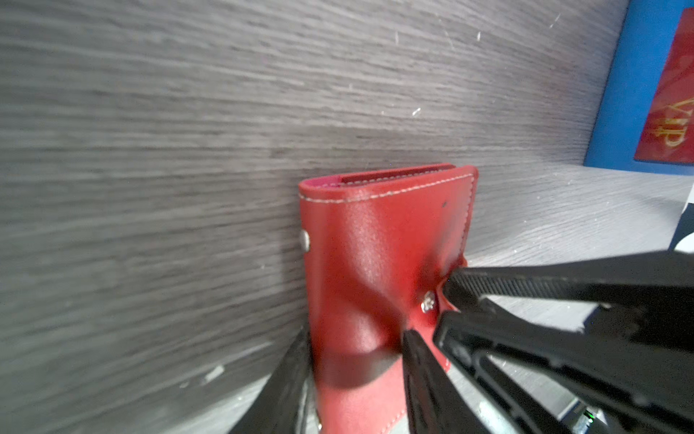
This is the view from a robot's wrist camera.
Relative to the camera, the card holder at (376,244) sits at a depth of 7.0 centimeters.
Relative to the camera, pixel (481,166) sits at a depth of 11.9 centimeters.
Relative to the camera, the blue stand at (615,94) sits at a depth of 16.0 centimeters.
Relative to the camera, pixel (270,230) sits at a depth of 7.7 centimeters.
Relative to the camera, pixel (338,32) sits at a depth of 7.2 centimeters.
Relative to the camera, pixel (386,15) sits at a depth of 7.8 centimeters.
